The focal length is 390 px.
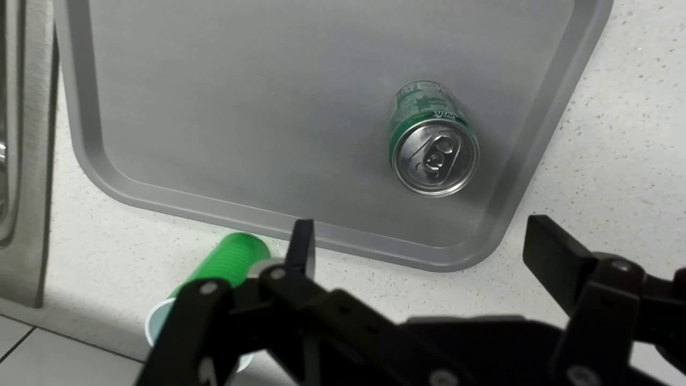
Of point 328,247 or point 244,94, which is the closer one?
point 244,94

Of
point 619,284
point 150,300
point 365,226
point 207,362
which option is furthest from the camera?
point 150,300

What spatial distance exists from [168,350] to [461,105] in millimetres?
297

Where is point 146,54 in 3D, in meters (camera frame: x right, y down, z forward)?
(-0.167, -0.117, 0.331)

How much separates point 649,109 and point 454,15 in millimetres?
176

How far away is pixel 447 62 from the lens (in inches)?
12.32

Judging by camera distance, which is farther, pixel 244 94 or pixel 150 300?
pixel 150 300

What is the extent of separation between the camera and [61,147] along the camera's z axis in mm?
385

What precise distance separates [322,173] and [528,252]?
233 millimetres

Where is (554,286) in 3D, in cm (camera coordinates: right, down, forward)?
(7.4, 3.3, 13.9)

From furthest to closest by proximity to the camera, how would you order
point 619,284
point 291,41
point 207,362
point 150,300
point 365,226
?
point 150,300 → point 365,226 → point 291,41 → point 619,284 → point 207,362

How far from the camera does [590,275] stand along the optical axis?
119mm

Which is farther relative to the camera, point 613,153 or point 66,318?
point 66,318

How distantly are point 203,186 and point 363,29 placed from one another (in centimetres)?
21.1

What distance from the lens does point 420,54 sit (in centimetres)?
31.2

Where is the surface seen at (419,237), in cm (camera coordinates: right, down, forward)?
(7.4, 4.3, 39.0)

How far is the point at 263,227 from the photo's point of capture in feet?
1.279

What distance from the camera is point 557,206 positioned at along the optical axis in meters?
0.361

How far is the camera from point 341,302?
0.095m

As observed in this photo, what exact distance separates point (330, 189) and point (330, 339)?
28.9 cm

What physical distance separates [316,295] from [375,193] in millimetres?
276

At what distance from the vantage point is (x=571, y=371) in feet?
0.236

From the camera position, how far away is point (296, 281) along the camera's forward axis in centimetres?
11.2
